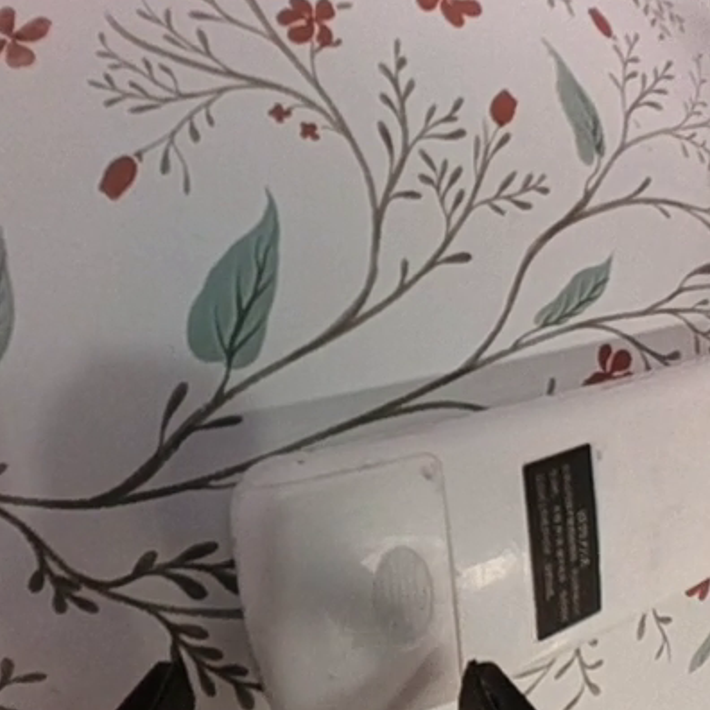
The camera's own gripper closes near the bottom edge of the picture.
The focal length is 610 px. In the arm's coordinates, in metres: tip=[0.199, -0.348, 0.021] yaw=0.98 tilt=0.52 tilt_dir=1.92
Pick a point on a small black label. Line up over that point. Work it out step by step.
Small black label: pixel (558, 479)
Going straight down, the gripper lands at: (319, 687)
Gap right in the image: about 0.046 m
Gap up in the image: about 0.033 m
Image right, in the arm's axes = (cos(yaw), sin(yaw)) = (cos(0.98), sin(0.98)) = (0.557, 0.830)
Image up, in the arm's axes = (-sin(yaw), cos(yaw)) = (-0.830, 0.557)
Move = gap right * image right + gap up * image up = 0.046 * (0.557, 0.830) + 0.033 * (-0.830, 0.557) = (-0.002, 0.057) m
New position = tip + move = (0.199, -0.348) + (-0.002, 0.057) = (0.197, -0.291) m
Distance to move = sqrt((-0.002)^2 + 0.057^2) = 0.057 m
Lined up before moving (within 0.02 m)? 0.057 >= 0.02, so no
